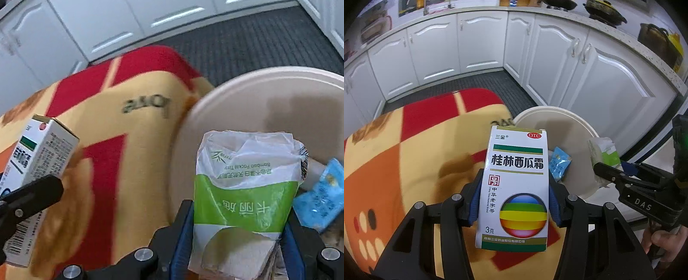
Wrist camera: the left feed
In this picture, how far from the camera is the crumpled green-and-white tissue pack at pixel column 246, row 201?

I'd say 97 mm.

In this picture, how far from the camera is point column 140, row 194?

I'd say 195 mm.

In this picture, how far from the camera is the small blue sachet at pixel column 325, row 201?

I'd say 308 mm.

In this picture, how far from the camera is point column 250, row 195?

I'd say 98 mm.

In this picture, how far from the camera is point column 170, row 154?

I'd say 252 mm.

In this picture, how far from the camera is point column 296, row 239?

I'd say 76 mm.

